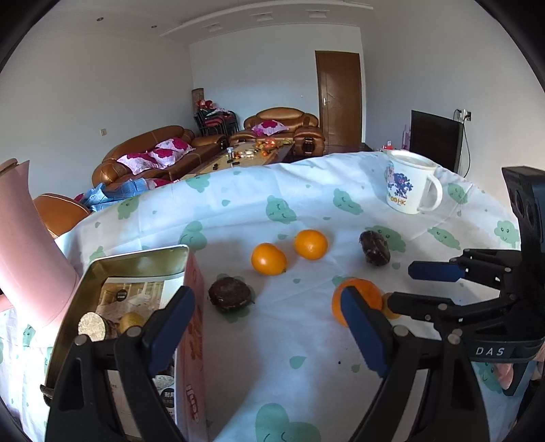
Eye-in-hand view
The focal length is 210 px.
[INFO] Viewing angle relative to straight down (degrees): 57
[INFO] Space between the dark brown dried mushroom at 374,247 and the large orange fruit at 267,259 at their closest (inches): 3
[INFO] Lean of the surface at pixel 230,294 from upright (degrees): 69
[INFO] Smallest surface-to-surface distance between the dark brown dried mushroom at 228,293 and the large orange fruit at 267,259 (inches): 1
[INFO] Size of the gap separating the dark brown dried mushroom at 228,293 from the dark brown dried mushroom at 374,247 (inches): 5
